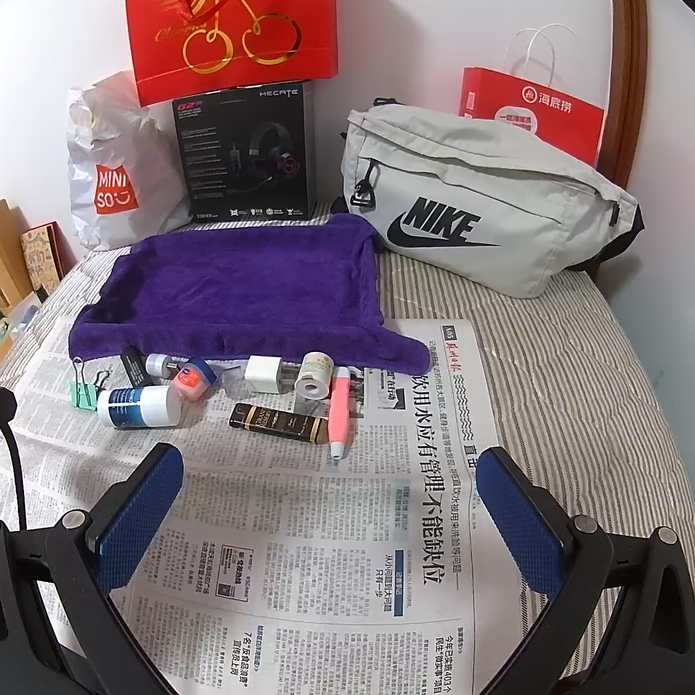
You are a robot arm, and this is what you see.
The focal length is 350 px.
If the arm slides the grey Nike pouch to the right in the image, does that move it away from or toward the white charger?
away from
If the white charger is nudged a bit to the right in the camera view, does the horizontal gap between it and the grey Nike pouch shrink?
yes
